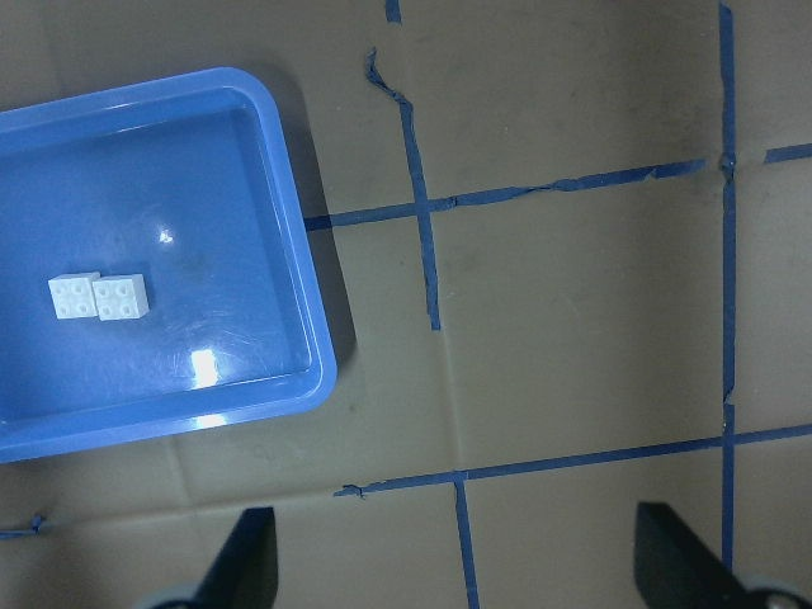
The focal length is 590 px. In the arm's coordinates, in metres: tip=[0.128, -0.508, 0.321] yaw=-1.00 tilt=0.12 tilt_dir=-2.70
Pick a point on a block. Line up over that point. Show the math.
Block: pixel (71, 291)
Going straight down, the gripper lands at: (430, 293)
Gap right in the picture ≈ -0.281 m
Gap up in the picture ≈ 0.009 m
Picture right, in the arm's axes = (cos(yaw), sin(yaw)) = (cos(-1.00), sin(-1.00)) = (0.540, -0.841)
Picture up, in the arm's axes = (-sin(yaw), cos(yaw)) = (0.841, 0.540)
Move = gap right × picture right + gap up × picture up = -0.281 × (0.540, -0.841) + 0.009 × (0.841, 0.540) = (-0.144, 0.241) m
Goal = tip + move = (0.128, -0.508) + (-0.144, 0.241) = (-0.016, -0.267) m
Length of the move = √((-0.144)² + 0.241²) = 0.281 m
Already lined up (within 0.02 m)? 0.281 ≥ 0.02, so no
